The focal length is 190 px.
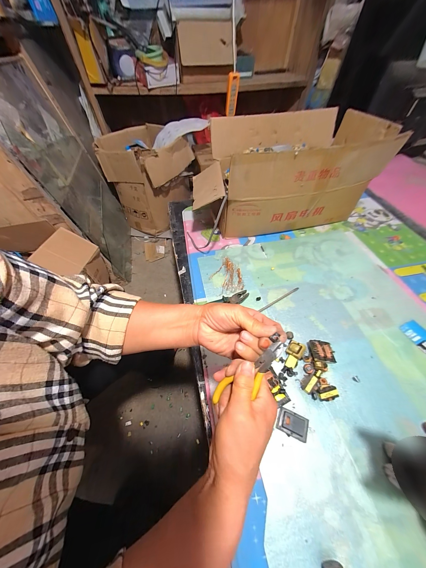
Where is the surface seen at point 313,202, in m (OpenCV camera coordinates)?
(0.348, -0.281, 0.642)

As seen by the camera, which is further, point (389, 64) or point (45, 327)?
point (389, 64)

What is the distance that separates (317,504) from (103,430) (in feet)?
2.031

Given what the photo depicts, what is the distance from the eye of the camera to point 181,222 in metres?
0.823

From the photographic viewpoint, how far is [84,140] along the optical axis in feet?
3.279

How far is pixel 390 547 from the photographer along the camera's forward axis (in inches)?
11.30

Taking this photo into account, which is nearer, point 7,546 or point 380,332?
point 7,546

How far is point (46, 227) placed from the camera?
24.86 inches

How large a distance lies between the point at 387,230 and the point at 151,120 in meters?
1.354

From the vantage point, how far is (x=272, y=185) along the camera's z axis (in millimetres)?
565

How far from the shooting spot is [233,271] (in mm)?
631

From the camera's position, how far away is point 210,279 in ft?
2.054

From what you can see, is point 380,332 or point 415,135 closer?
point 380,332

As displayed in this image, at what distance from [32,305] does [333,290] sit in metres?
0.686

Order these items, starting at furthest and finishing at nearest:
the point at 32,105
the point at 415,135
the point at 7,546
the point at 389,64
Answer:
the point at 415,135 > the point at 389,64 > the point at 32,105 > the point at 7,546

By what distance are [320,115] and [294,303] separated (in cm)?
78.9

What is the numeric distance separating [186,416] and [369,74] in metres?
1.870

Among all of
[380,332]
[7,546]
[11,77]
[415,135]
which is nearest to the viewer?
[7,546]

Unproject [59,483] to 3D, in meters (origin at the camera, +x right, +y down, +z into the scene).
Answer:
(-0.173, 0.224, 0.208)

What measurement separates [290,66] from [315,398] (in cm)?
199.1

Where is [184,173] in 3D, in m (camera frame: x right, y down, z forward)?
(-0.157, -0.605, 1.017)

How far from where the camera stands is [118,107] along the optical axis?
104.4 cm

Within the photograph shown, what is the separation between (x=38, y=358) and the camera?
0.207 meters
